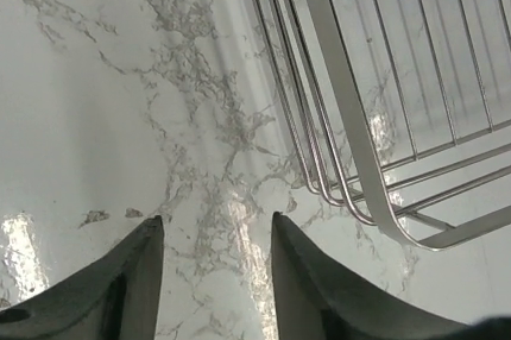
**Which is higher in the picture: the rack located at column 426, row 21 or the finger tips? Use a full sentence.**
The rack located at column 426, row 21 is higher in the picture.

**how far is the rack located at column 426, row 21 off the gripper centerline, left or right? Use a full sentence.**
Measured sideways from the fingers, the position of the rack is 13 centimeters to the right.

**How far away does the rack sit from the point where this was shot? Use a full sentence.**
The depth of the rack is 30 centimeters.

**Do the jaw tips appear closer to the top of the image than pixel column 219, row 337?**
Yes.

